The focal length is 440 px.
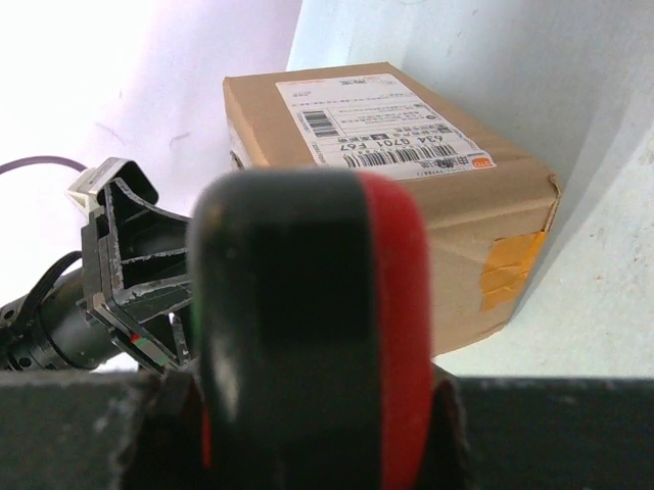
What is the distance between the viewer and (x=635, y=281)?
0.19 m

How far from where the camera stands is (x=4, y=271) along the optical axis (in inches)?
24.47

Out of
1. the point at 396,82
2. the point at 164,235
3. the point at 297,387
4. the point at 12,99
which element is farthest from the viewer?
the point at 12,99

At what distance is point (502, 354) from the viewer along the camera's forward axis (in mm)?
243

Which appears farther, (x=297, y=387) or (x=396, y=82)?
(x=396, y=82)

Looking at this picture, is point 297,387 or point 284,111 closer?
point 297,387

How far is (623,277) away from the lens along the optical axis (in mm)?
192

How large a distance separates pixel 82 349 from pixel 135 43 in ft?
1.61

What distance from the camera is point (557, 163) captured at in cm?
22.6

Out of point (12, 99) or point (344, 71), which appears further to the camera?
point (12, 99)

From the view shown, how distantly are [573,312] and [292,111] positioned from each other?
0.17m

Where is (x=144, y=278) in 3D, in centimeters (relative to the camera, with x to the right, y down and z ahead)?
(-9.0, 1.6, 21.4)

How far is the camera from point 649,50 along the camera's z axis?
0.634 ft

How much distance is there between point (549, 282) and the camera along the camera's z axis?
22.3 cm

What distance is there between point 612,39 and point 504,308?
0.454ft

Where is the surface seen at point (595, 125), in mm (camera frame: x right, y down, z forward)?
(127, -57, 211)

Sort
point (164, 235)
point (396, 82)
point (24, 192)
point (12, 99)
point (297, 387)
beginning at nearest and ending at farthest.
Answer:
point (297, 387) < point (164, 235) < point (396, 82) < point (12, 99) < point (24, 192)

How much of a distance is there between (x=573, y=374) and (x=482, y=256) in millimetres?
78

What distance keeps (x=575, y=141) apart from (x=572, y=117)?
1.2cm

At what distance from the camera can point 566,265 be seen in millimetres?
216

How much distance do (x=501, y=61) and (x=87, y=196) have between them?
270mm

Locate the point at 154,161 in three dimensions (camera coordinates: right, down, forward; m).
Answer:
(-0.257, -0.124, 0.646)

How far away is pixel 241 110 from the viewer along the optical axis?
233 millimetres
